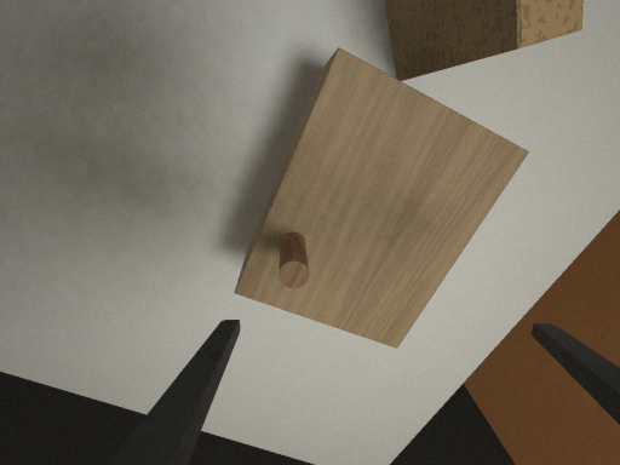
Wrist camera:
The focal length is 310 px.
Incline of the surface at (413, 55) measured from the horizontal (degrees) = 90
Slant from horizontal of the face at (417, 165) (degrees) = 0
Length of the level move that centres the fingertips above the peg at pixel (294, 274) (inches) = 1.2
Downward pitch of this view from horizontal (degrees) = 68
